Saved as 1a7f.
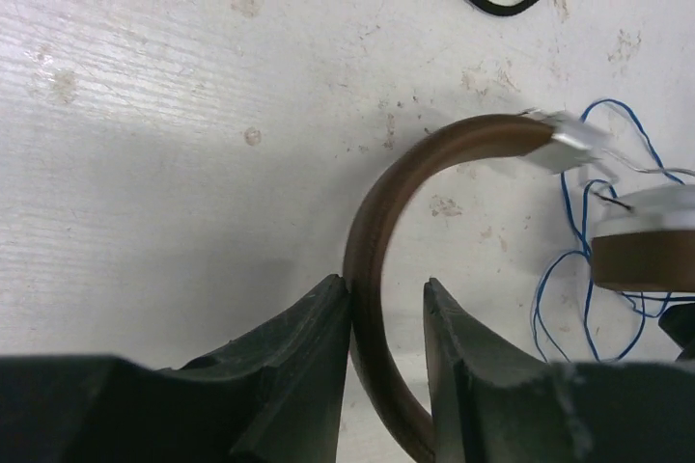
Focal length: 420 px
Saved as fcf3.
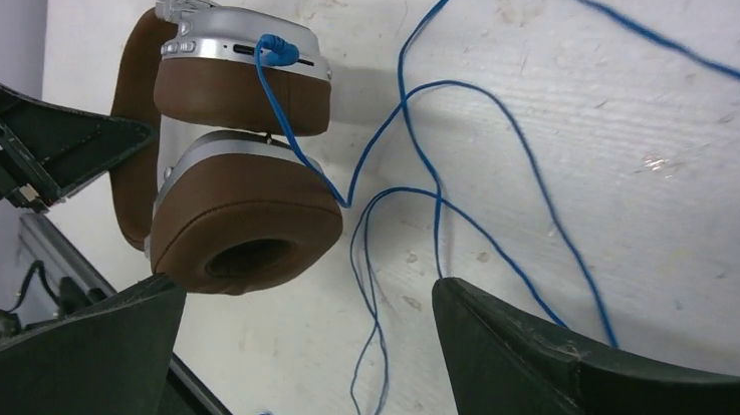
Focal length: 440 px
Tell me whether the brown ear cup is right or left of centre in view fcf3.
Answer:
left
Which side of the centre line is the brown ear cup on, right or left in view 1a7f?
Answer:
right
